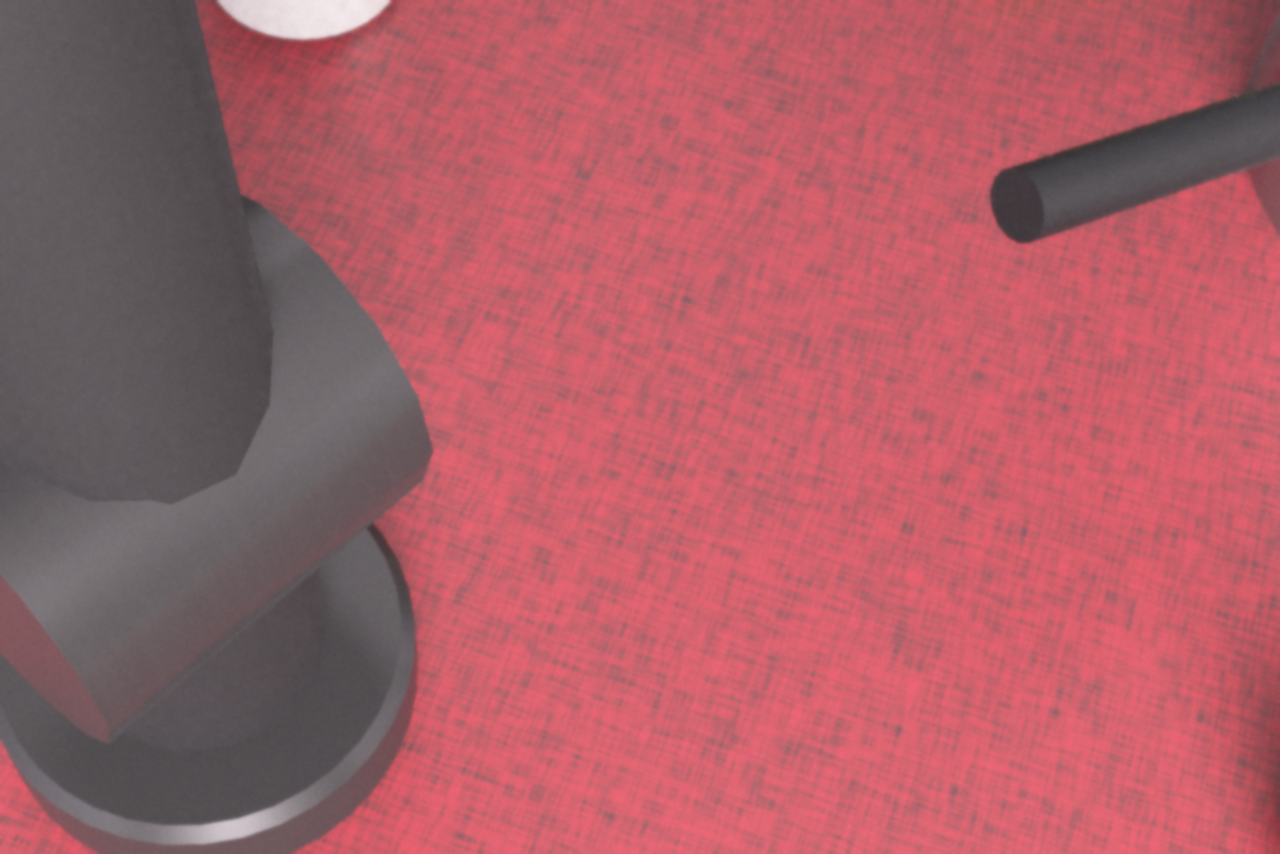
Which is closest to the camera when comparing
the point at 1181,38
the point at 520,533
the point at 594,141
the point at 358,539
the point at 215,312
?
the point at 215,312

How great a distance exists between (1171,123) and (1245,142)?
0.025 m

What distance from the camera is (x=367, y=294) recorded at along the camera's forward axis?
26.51 inches

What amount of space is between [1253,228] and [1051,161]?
0.207m

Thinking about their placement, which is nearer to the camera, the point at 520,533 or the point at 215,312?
the point at 215,312

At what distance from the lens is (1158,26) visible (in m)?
0.764

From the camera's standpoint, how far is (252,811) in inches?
21.26

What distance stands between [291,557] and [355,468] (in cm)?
2.6

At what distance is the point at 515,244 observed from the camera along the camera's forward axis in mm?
689

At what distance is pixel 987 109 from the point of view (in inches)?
28.98

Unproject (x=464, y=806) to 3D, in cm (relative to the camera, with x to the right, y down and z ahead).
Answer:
(-5.2, 11.3, 58.1)

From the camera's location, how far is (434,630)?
610 millimetres

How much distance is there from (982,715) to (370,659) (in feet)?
0.628

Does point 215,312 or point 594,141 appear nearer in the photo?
point 215,312

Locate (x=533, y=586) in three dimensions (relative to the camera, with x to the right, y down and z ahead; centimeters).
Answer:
(-3.4, 5.1, 62.0)

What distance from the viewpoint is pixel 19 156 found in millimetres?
337

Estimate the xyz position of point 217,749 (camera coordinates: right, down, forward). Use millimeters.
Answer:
(-119, 91, 549)

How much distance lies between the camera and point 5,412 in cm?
40.2

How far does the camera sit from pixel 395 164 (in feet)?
2.307

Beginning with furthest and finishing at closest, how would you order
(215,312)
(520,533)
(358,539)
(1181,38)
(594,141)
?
(1181,38) → (594,141) → (520,533) → (358,539) → (215,312)

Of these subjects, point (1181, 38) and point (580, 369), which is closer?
point (580, 369)

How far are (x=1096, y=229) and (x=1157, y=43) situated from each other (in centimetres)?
9.8
